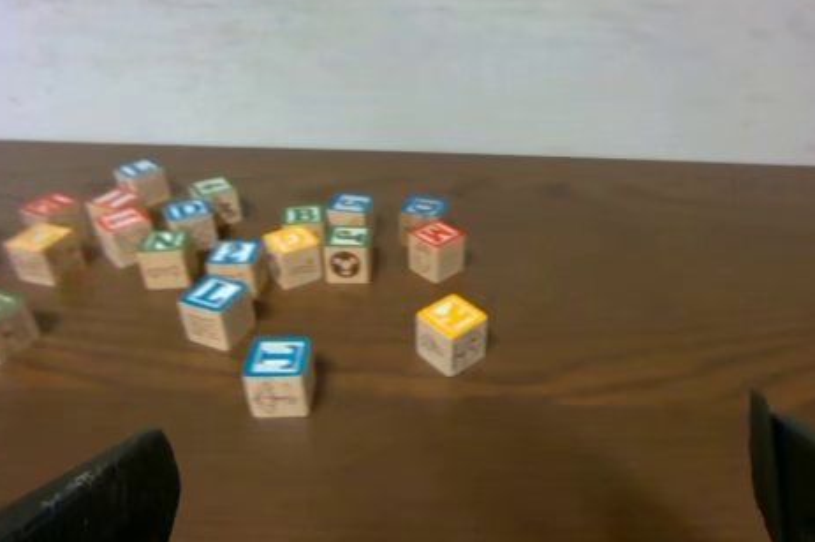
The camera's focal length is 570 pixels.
Please compute the straight-line distance between the blue block at (277, 368) and the yellow block at (451, 333).
=> 0.095 m
To pick up the yellow block at (451, 333), how wide is it across?
=> 0.041 m
How far does the camera sit from the yellow block at (451, 333)?
=> 0.320 m
